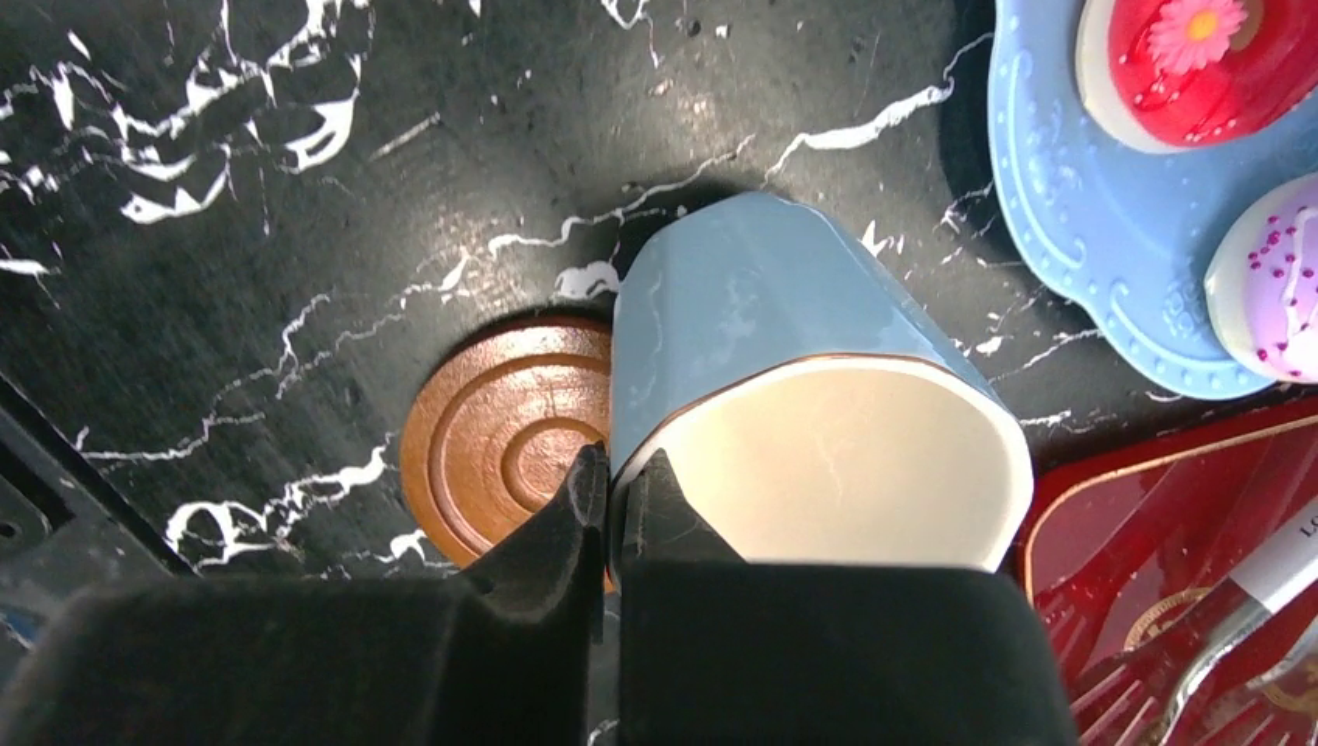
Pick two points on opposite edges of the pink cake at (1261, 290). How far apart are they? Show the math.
Physical span ≈ 5.6 cm
Opposite edges: (1261, 199), (1261, 373)
Span in pixels = 373 - 199 = 174 px
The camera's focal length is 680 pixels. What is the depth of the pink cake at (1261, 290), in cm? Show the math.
Depth = focal length * physical span / span in pixels = 680 * 5.6 / 174 = 21.9 cm
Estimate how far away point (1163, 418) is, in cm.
26.4
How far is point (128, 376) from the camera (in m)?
0.222
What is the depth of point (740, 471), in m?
0.160
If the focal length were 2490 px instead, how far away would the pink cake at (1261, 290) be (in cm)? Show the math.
Depth = focal length * physical span / span in pixels = 2490 * 5.6 / 174 = 80.1 cm
